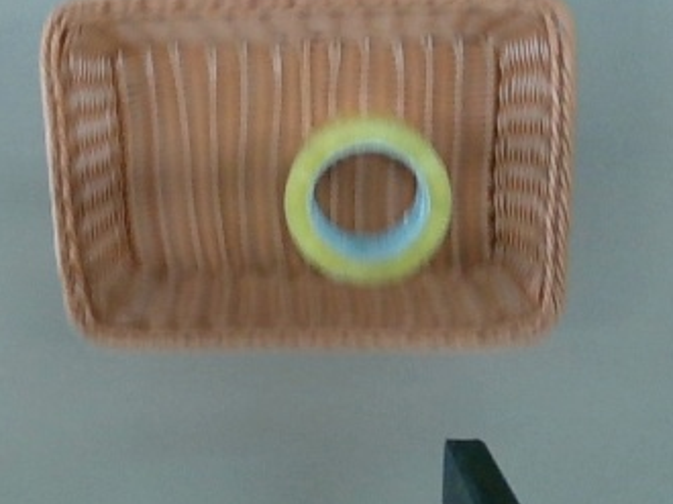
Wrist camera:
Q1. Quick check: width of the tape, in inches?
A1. About 4.3 in, judging by the image.

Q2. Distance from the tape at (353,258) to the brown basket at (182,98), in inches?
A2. My estimate is 6.5 in.

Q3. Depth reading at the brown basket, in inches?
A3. 22.5 in.

